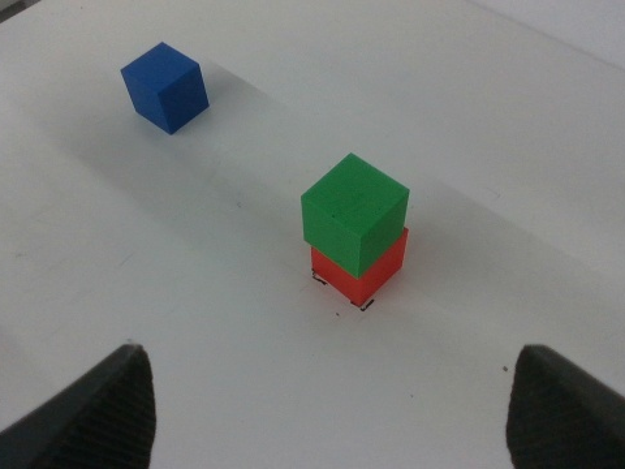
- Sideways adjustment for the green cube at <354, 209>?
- 0.027 m to the right
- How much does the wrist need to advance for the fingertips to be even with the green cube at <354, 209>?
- 0.257 m
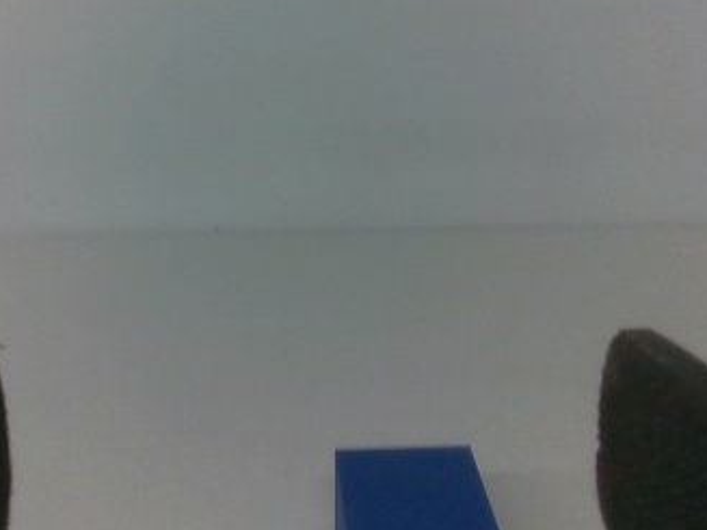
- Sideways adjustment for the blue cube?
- 0.047 m to the right
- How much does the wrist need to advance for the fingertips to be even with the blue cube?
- 0.174 m
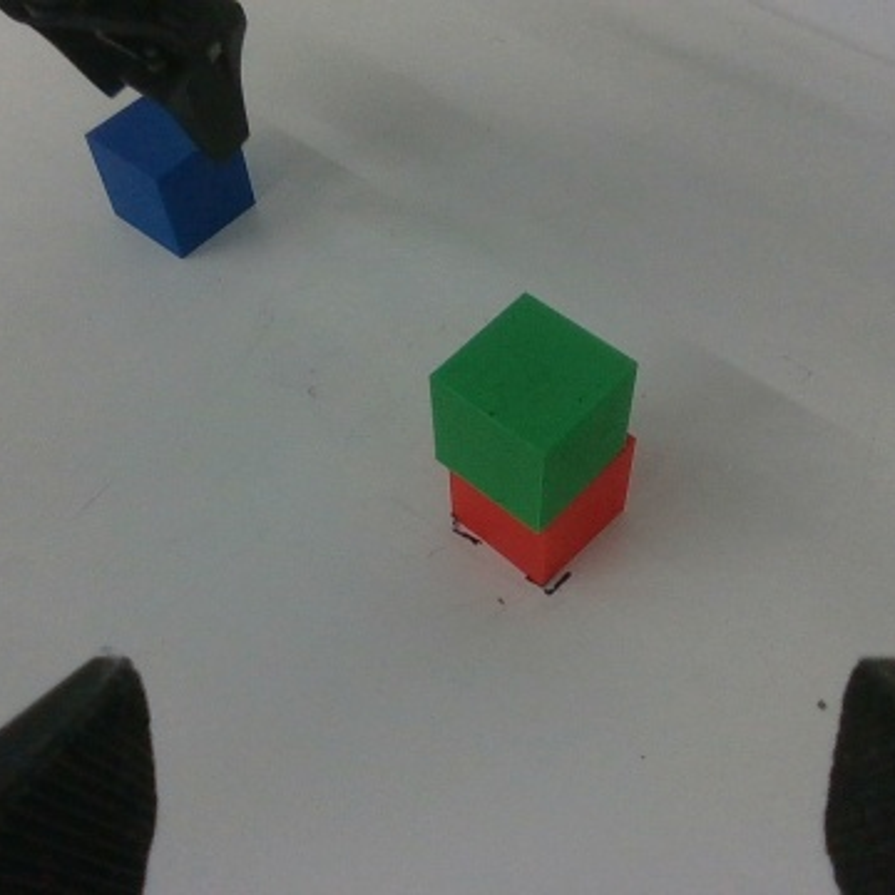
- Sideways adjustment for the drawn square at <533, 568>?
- 0.032 m to the right
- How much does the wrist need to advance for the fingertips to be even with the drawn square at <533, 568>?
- 0.294 m
